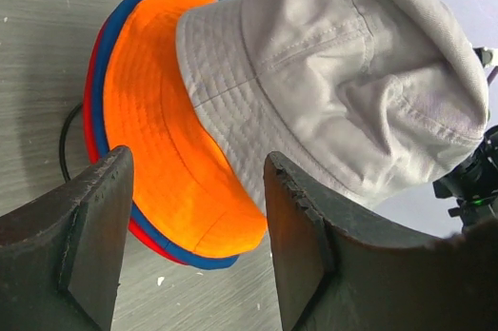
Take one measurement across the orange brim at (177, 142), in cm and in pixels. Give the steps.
Actual size ≈ 21.4 cm
Edges: (143, 0), (205, 256)
Apparent size = sqrt((205 - 143)^2 + (256 - 0)^2) = 263 px
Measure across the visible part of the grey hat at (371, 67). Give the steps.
Actual size ≈ 16.5 cm
Edges: (215, 140), (459, 26)
Apparent size = sqrt((459 - 215)^2 + (140 - 26)^2) = 269 px
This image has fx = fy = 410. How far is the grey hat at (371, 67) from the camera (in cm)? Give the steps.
Depth = focal length * actual size / apparent size = 410 * 16.5 / 269 = 25.1 cm
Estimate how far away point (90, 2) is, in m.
0.492
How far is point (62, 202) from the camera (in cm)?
9.2
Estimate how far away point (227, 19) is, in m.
0.281
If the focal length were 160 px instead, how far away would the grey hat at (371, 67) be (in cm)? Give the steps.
Depth = focal length * actual size / apparent size = 160 * 16.5 / 269 = 9.8 cm
